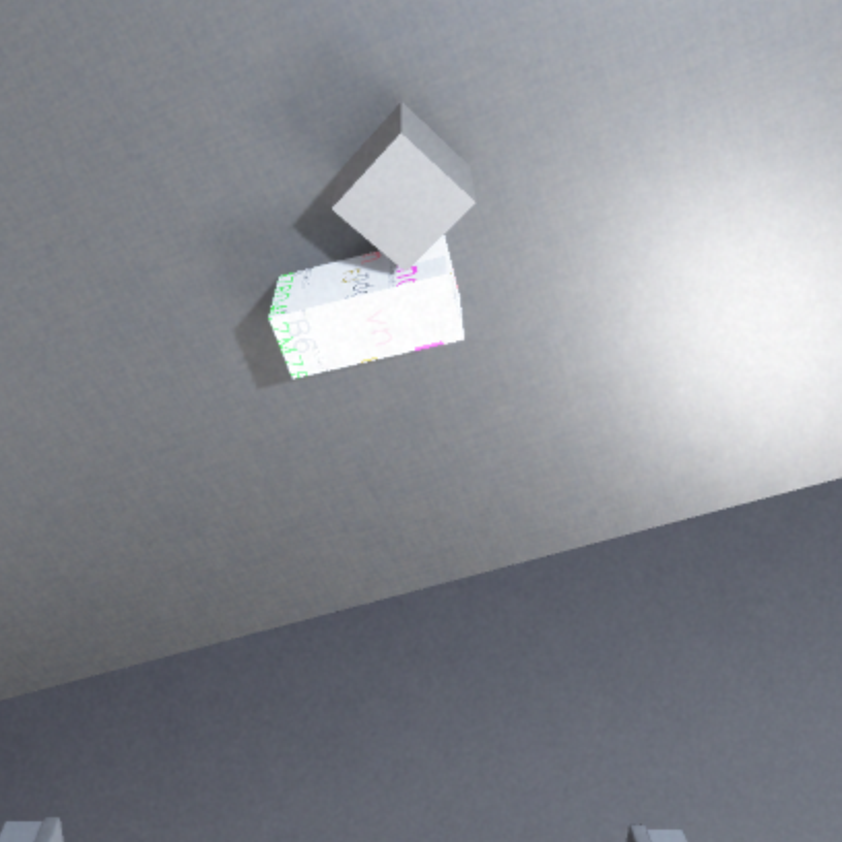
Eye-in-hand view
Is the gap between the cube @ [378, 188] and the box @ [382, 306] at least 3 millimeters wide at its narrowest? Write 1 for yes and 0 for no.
1
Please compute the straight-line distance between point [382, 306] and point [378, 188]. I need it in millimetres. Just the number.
54
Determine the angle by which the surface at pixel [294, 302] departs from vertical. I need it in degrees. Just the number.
1
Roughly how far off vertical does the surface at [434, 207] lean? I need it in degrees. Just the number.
90
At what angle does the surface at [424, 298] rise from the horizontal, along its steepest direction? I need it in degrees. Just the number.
0
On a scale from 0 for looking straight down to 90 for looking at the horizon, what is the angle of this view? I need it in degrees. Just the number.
35
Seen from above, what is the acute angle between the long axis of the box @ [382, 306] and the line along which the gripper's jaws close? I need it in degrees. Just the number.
17
